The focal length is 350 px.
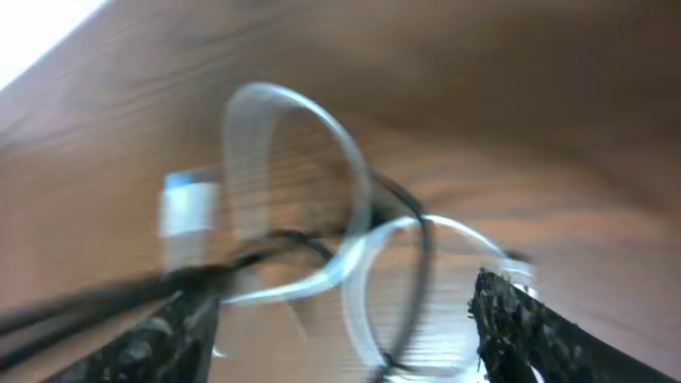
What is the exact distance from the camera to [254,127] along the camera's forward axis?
0.291m

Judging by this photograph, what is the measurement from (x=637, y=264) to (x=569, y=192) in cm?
4.4

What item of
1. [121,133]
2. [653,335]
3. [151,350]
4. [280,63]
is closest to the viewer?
[151,350]

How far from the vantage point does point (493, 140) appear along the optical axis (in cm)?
19.9

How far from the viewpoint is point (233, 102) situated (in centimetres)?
30.6

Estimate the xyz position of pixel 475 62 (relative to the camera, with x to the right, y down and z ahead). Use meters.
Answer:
(0.083, -0.077, 0.207)

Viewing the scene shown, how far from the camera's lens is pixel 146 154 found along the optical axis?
365 mm

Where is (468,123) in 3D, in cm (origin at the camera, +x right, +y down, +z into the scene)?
(7.9, -4.0, 20.6)

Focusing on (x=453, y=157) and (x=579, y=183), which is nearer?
(x=579, y=183)

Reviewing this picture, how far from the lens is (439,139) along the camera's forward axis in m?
0.214

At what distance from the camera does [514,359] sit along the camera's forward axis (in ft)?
0.241

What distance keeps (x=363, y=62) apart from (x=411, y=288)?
0.517 feet

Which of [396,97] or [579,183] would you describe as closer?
[579,183]

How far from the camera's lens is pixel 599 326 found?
0.168 m

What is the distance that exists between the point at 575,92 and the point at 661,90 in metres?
0.034

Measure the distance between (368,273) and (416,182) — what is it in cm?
6.8

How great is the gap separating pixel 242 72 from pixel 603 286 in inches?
11.66

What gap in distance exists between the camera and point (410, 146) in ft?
0.732

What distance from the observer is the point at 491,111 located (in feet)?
0.658

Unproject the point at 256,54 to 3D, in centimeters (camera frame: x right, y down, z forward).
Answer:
(-6.9, -11.7, 29.7)

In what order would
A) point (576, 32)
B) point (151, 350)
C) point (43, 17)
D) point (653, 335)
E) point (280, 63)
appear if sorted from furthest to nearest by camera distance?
point (43, 17), point (280, 63), point (576, 32), point (653, 335), point (151, 350)

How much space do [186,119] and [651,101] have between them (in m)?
0.346

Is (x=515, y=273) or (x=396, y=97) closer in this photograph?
(x=515, y=273)
